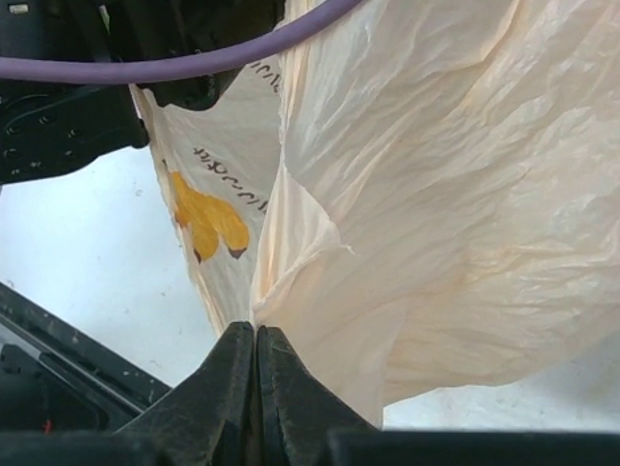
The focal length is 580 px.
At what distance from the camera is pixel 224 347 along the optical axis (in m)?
0.121

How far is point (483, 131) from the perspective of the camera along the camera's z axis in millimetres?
232

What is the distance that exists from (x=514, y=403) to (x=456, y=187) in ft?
0.393

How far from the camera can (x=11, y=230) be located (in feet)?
2.166

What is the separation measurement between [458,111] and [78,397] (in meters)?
0.422

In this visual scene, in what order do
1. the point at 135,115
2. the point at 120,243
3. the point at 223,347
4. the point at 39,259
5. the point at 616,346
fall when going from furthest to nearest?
the point at 39,259 → the point at 120,243 → the point at 616,346 → the point at 135,115 → the point at 223,347

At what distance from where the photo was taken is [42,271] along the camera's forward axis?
596 millimetres

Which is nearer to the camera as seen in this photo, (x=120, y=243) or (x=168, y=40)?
(x=168, y=40)

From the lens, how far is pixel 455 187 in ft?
0.766

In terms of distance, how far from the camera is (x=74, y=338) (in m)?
0.531

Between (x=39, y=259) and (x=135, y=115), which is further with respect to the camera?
(x=39, y=259)

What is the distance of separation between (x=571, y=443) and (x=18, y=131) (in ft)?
0.794

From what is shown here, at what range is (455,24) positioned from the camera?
22.3cm

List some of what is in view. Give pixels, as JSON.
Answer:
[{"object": "thin film", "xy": [531, 174]}]

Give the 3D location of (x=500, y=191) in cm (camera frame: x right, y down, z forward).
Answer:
(7.6, -1.6, 23.8)

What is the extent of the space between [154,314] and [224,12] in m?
0.293

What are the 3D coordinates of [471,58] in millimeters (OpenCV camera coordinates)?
(60, -66, 226)

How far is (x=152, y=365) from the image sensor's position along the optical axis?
0.453 meters
